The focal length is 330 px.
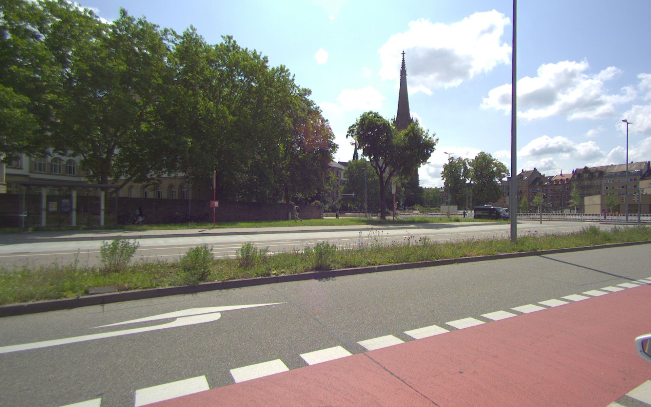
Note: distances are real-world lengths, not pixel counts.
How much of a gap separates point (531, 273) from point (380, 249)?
3.58 m

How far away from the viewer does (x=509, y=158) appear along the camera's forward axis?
12.2 m

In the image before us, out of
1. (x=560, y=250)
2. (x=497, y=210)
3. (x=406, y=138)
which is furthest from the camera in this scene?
(x=497, y=210)

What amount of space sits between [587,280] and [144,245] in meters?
14.1

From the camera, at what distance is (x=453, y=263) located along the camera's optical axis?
8453 millimetres

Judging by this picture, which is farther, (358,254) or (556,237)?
(556,237)

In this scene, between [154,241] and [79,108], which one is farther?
[79,108]

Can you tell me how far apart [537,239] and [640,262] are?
2.87 metres

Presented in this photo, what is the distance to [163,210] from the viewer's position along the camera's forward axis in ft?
103

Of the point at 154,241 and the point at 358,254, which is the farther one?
the point at 154,241

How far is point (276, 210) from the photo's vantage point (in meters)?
46.3

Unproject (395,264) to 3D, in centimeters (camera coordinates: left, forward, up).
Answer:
(-161, 789, -134)

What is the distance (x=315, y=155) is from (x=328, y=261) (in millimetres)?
39672

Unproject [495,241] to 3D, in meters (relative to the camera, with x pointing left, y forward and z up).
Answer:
(-5.57, 11.12, -1.15)

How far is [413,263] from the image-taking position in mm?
8224

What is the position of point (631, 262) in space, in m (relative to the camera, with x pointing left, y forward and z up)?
(-8.32, 9.16, -1.48)

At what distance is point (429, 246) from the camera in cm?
960

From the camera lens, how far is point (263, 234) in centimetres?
1824

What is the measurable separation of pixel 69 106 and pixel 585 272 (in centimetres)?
2638

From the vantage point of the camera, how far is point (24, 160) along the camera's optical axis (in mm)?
48697

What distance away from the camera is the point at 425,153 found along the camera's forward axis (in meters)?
32.8

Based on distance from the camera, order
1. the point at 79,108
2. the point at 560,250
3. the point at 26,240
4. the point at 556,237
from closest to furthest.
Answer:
the point at 560,250, the point at 556,237, the point at 26,240, the point at 79,108

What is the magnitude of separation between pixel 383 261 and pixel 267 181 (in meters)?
31.4
